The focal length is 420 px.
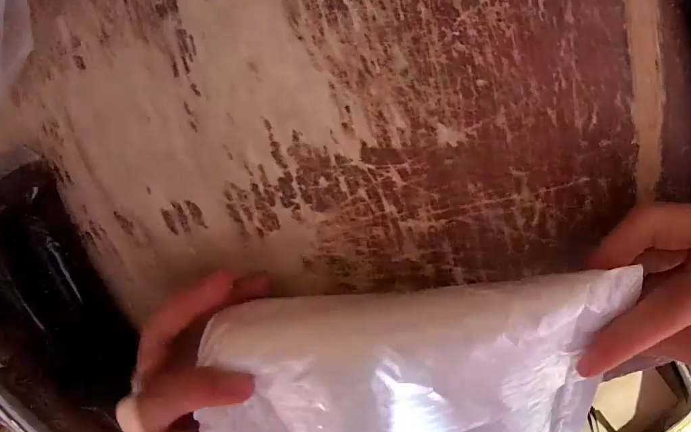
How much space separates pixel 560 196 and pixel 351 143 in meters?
0.09

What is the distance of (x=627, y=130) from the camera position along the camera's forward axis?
0.14 meters

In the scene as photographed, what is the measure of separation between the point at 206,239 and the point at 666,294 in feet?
0.65

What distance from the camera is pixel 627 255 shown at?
0.13m

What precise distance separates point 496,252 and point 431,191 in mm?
42

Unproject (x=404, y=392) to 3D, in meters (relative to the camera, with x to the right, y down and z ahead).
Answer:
(0.019, 0.062, 0.135)

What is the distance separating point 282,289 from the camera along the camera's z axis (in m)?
0.19

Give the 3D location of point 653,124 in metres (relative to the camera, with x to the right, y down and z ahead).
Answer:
(0.127, -0.041, 0.137)

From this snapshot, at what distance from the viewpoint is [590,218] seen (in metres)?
0.16

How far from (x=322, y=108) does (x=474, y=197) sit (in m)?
0.07

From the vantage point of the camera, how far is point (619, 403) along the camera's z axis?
3.386 ft

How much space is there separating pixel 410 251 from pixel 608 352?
0.309 feet

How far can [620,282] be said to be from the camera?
0.12 meters

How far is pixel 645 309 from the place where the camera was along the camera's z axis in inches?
4.72

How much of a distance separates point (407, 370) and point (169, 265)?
0.13 metres

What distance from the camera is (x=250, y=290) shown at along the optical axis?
0.19 meters

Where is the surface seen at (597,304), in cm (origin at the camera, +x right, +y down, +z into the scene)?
(8.8, 3.2, 12.5)

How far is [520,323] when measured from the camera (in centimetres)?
12.7
